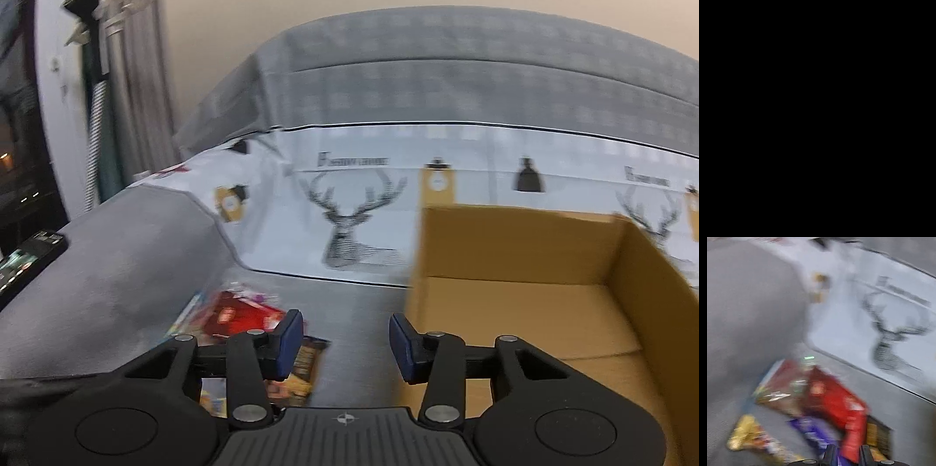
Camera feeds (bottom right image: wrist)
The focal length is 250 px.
**Which is at a greater distance from the camera, the gold wrapper at (x=745, y=435) or the dark bar at (x=878, y=438)? Answer in a sentence.**
The dark bar is the more distant one.

**In this picture, how far from the camera is the red packet at (x=836, y=401), in millimeters? Tell me briefly.**
Depth: 323 mm.

**Depth estimate for the purple wrapper at (x=812, y=431), please. (Unit: millimeters) Tell me briefly.**
Close to 282 mm.

**How far into the scene is the spot at pixel (x=849, y=380), counting from the camera, in millimeters? Tell me briefly.**
Around 415 mm.

**Looking at this photo, what's the depth of the spot at pixel (x=854, y=361), in millimeters? Tell me briefly.**
Maybe 462 mm.

**What depth would a depth sensor at the camera report for the spot at pixel (x=807, y=388), in millimeters? Tell me briefly.**
Approximately 315 mm.

